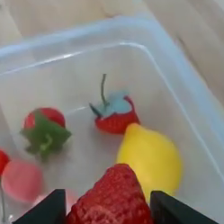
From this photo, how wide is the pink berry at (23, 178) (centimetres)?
2.7 cm.
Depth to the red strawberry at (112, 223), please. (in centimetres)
9.0 cm.
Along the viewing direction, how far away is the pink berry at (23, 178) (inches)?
7.7 in.
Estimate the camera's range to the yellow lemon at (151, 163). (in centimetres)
18.7 cm.
